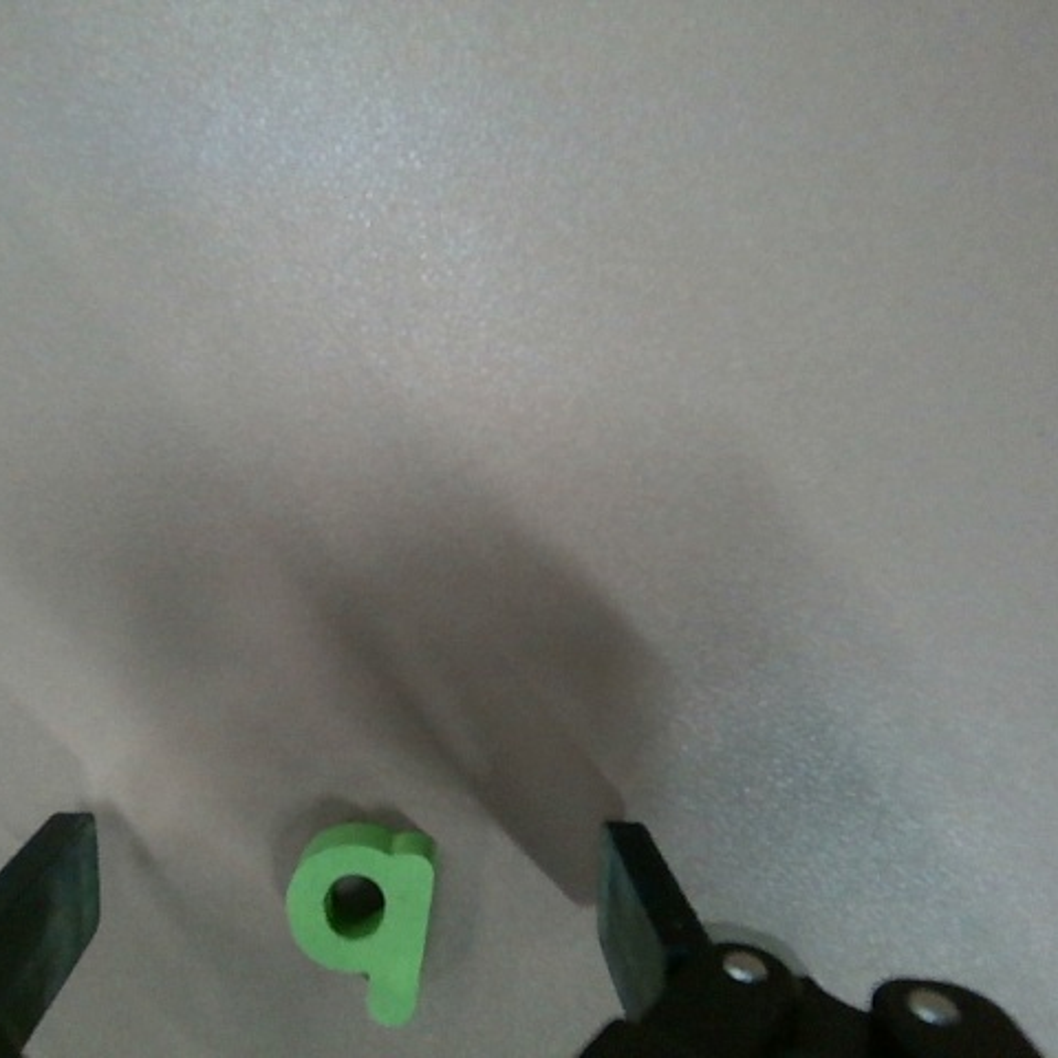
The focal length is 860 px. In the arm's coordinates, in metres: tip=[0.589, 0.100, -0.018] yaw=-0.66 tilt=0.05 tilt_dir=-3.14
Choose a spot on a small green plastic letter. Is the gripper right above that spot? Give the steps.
Small green plastic letter: pixel (364, 876)
Spot straight below the gripper: (350, 861)
Offset right in the image ≈ 0.004 m
Offset up in the image ≈ 0.004 m
Image right, in the arm's axes = (cos(yaw), sin(yaw)) = (cos(-0.66), sin(-0.66)) = (0.790, -0.613)
Image up, in the arm's axes = (-sin(yaw), cos(yaw)) = (0.613, 0.790)
Move = offset right × image right + offset up × image up = 0.004 × (0.790, -0.613) + 0.004 × (0.613, 0.790) = (0.006, 0.001) m
Target = tip + move = (0.589, 0.100) + (0.006, 0.001) = (0.595, 0.101) m
Length of the move = √(0.006² + 0.001²) = 0.006 m
Lined up (within 0.02 m)? 0.006 < 0.02, so yes
